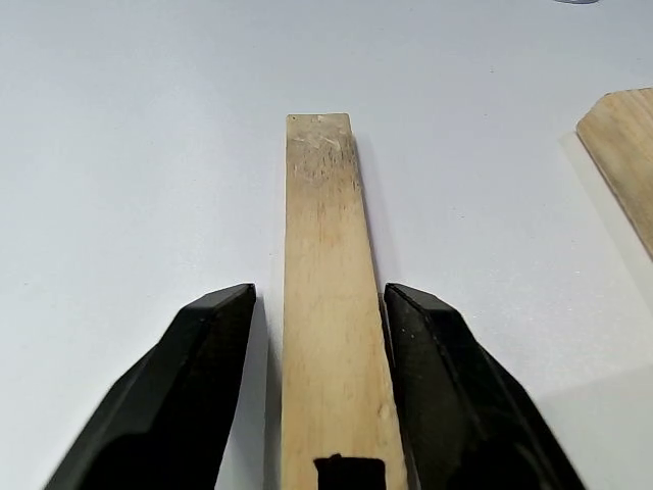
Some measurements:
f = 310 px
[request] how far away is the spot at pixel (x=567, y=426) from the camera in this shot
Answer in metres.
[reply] 0.083
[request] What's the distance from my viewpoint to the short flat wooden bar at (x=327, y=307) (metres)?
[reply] 0.086
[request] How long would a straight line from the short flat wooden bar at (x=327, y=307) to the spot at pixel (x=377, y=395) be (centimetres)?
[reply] 2.6
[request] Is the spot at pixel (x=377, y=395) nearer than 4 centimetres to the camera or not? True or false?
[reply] False
